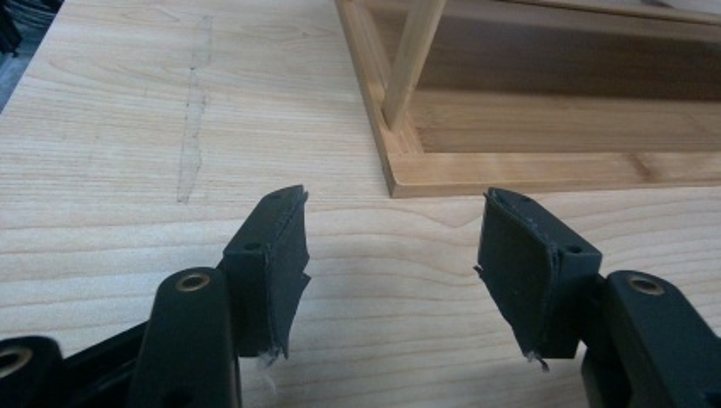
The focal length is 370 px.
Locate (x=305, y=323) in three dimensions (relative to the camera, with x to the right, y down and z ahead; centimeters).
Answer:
(-2.1, 4.4, 13.7)

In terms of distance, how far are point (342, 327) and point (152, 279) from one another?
73 mm

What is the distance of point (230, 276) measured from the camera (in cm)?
7.3

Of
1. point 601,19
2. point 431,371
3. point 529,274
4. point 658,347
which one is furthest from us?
point 601,19

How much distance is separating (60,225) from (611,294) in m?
0.179

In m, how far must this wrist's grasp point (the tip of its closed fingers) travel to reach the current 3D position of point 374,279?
0.045

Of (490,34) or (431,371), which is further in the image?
(490,34)

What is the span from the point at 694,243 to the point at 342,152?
0.197 metres

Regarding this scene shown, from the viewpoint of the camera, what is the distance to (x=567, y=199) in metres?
0.201

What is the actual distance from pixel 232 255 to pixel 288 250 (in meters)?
0.016

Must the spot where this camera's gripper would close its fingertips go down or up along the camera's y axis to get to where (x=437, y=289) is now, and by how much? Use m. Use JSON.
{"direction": "down", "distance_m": 0.028}

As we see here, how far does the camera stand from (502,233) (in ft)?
0.310

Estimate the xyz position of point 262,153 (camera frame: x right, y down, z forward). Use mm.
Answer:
(-48, -25, 182)

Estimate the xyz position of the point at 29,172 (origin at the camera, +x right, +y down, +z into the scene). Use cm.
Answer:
(-13.8, -1.3, 15.3)

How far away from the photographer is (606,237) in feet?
0.624

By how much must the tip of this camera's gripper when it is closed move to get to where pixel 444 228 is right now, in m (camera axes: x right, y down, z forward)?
(0.030, 0.004, 0.061)

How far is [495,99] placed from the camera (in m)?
0.237

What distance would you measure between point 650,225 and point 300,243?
0.668ft

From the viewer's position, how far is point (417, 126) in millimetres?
207

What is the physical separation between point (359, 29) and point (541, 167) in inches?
5.82

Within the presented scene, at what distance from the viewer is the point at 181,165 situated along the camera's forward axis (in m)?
0.169

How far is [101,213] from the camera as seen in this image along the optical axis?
14.8 centimetres

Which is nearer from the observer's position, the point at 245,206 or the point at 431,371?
the point at 431,371

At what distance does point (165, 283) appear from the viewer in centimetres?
6.8

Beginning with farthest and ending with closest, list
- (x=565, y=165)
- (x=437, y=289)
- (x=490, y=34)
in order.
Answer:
(x=490, y=34) → (x=565, y=165) → (x=437, y=289)

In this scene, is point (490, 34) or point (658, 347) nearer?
point (658, 347)

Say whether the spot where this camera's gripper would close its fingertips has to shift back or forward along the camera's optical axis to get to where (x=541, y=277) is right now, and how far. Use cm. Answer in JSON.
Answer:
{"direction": "back", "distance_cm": 3.5}
